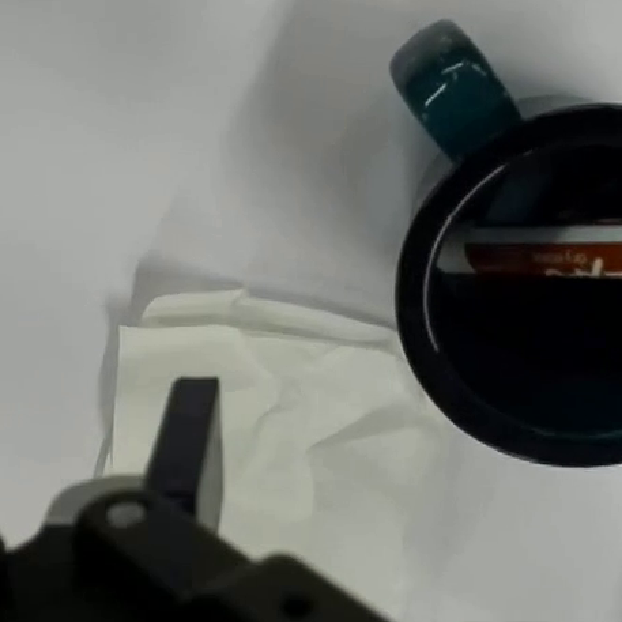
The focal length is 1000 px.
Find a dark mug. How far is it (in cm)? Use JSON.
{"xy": [581, 369], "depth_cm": 30.9}
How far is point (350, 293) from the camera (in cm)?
37.2
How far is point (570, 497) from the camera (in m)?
0.39
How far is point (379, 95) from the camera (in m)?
0.35
